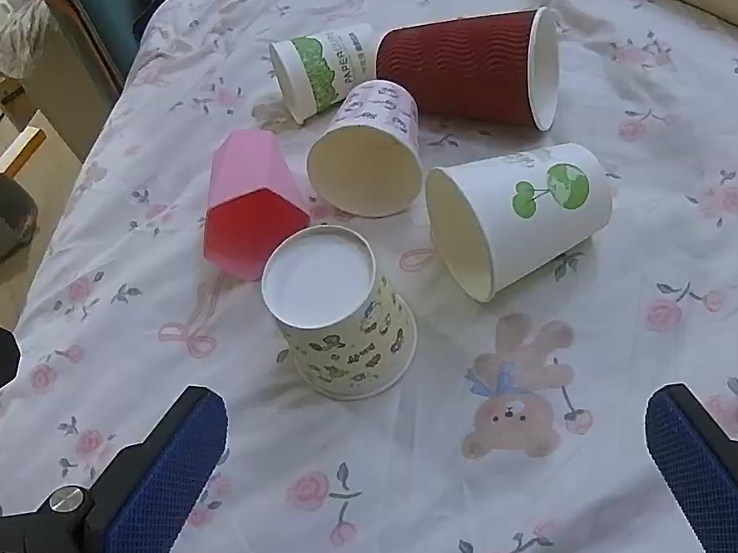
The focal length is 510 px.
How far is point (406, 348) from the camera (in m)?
0.254
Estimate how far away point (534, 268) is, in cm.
25.2
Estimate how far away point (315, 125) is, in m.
0.400
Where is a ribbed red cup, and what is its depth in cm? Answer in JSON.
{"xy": [490, 68], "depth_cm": 31.1}
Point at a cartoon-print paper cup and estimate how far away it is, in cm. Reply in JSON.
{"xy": [347, 328], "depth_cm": 21.3}
